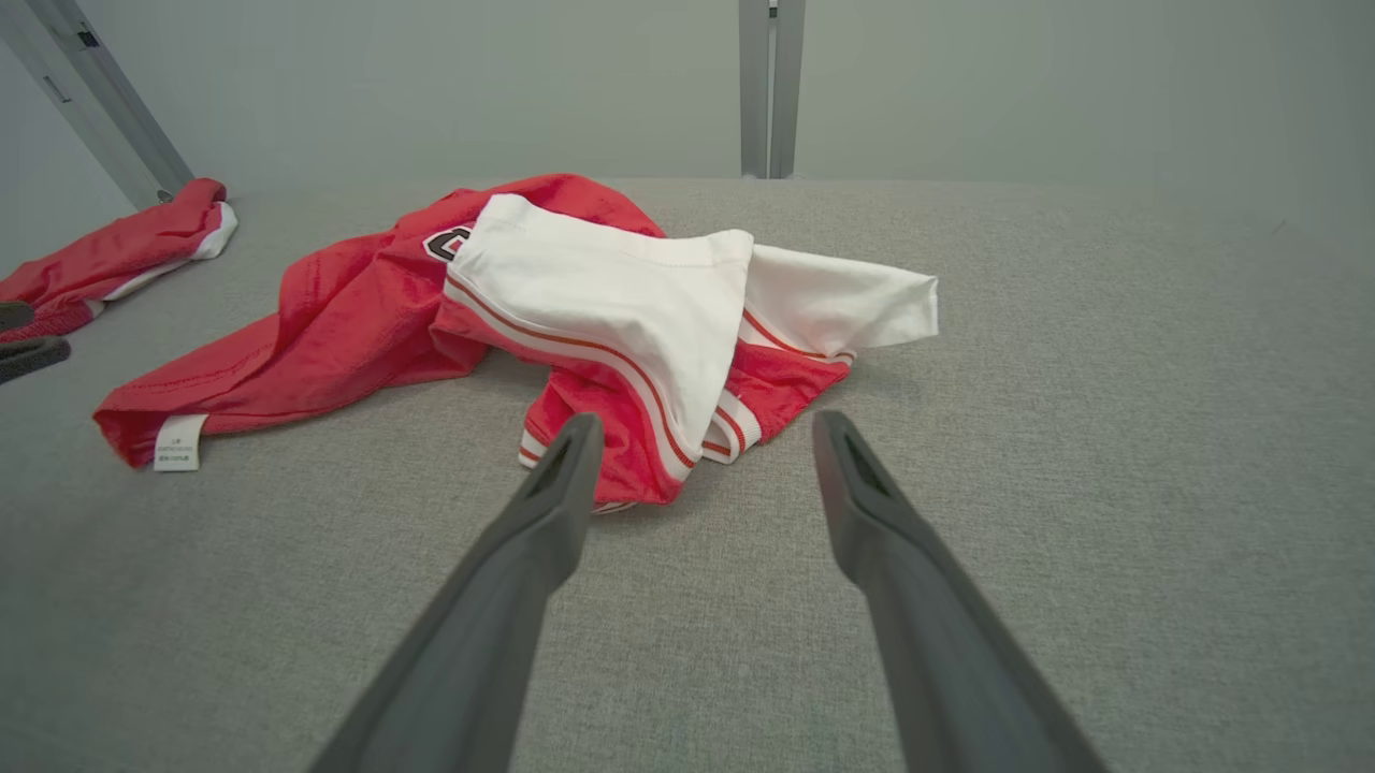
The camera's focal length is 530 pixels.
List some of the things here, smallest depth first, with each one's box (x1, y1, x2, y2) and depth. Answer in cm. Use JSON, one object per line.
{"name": "red and white jersey", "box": [96, 176, 936, 512], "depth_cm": 22.8}
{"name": "red cloth", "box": [95, 175, 664, 467], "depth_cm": 27.8}

